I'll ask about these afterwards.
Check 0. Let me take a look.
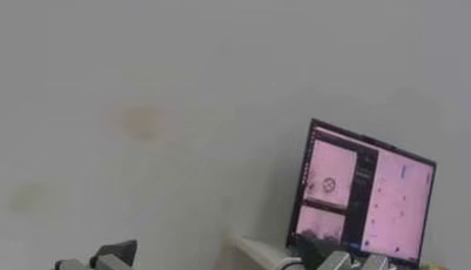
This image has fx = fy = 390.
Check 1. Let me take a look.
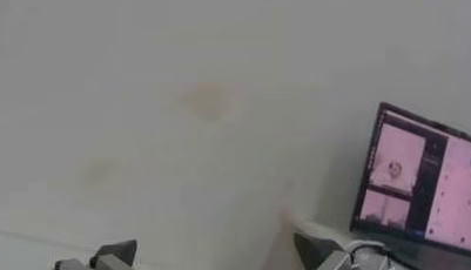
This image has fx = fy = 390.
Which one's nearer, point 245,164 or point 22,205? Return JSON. {"answer": "point 22,205"}
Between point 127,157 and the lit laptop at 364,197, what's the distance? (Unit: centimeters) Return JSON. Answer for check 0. {"answer_cm": 46.8}
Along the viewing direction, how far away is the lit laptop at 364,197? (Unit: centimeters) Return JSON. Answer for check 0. {"answer_cm": 79.1}
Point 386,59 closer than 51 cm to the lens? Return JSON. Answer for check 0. {"answer": false}
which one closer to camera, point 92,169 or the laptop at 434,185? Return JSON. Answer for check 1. {"answer": "point 92,169"}
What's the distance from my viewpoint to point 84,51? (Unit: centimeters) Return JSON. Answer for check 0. {"answer_cm": 64.8}
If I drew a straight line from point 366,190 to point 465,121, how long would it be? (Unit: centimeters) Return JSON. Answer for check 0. {"answer_cm": 38.3}
